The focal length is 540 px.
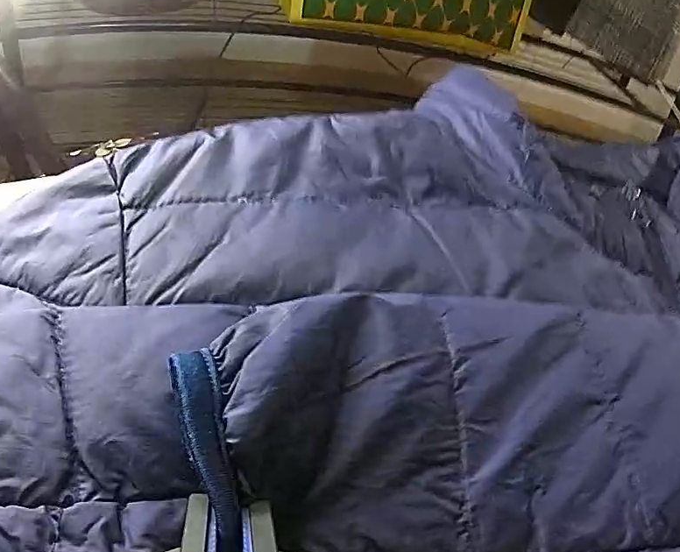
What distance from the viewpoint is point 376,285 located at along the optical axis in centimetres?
17.6

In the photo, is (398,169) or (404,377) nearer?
(404,377)

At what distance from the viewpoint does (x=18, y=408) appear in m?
0.116

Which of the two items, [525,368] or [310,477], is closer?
[310,477]

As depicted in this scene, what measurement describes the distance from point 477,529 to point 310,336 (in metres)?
0.064

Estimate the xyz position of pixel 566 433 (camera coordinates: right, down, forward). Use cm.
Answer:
(6.7, 4.1, 14.1)

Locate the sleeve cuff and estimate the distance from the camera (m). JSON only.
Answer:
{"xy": [200, 419], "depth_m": 0.112}

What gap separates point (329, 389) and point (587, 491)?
7.9 cm

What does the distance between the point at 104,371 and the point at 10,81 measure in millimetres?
262

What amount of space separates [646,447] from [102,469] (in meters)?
0.155

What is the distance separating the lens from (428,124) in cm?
23.7

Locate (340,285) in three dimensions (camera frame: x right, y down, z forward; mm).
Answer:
(0, 3, 173)

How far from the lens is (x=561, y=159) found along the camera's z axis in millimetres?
268

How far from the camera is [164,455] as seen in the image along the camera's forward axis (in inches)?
4.54

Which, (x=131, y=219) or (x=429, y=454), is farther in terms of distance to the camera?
(x=131, y=219)

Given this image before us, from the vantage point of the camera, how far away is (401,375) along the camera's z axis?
14.0 centimetres

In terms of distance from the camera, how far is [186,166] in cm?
20.5

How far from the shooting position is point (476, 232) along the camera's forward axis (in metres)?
0.204
